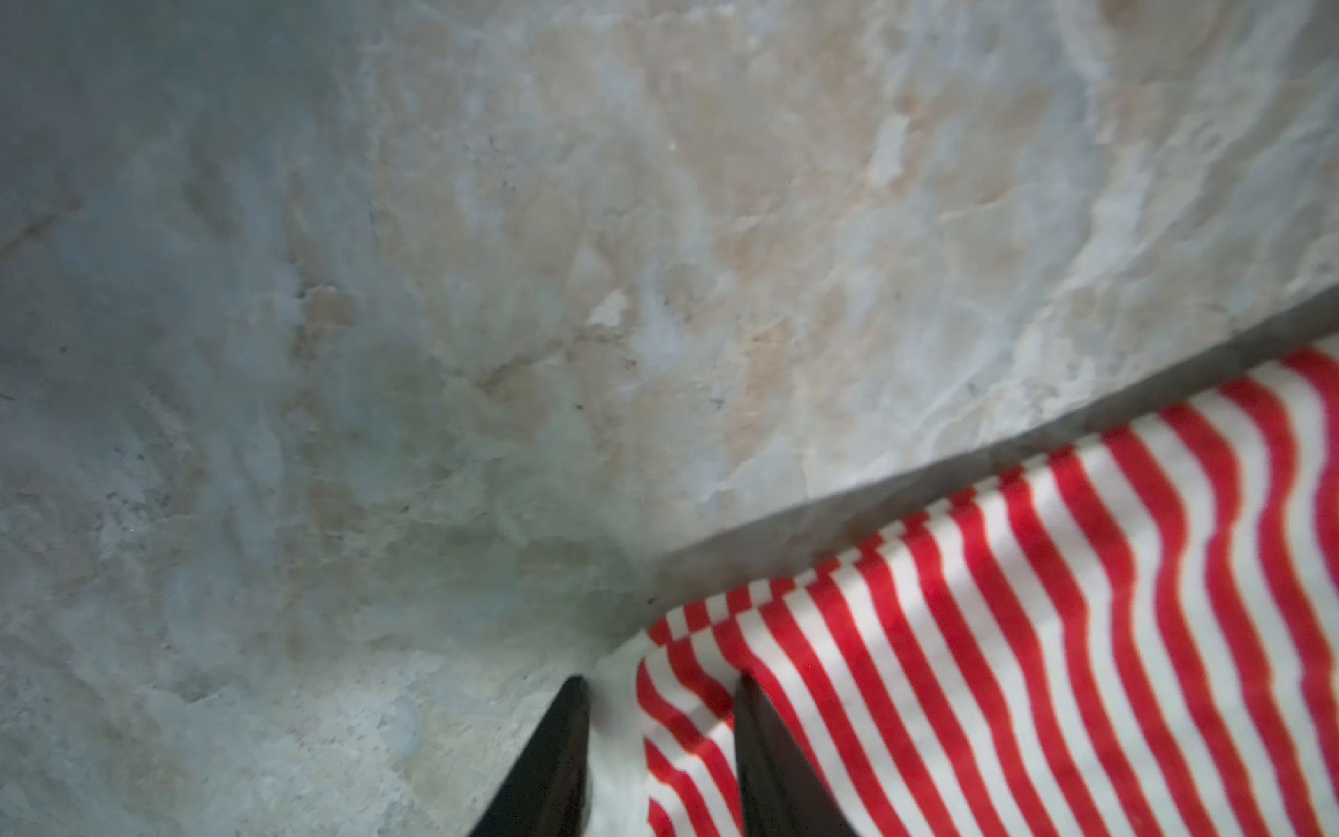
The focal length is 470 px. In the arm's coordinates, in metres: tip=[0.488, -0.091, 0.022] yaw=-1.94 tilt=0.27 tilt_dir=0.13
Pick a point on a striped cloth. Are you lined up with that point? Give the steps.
Striped cloth: at (1057, 660)
Going straight down, the gripper lands at: (661, 674)
Gap right in the image ≈ 0.078 m
Gap up in the image ≈ 0.008 m
Image right, in the arm's axes = (cos(yaw), sin(yaw)) = (cos(-1.94), sin(-1.94)) = (-0.361, -0.933)
Image up, in the arm's axes = (-sin(yaw), cos(yaw)) = (0.933, -0.361)
Move = gap right × image right + gap up × image up = 0.078 × (-0.361, -0.933) + 0.008 × (0.933, -0.361) = (-0.021, -0.076) m
Target = tip + move = (0.488, -0.091) + (-0.021, -0.076) = (0.467, -0.167) m
Length of the move = √((-0.021)² + (-0.076)²) = 0.079 m
Lined up (within 0.02 m)? 0.079 ≥ 0.02, so no
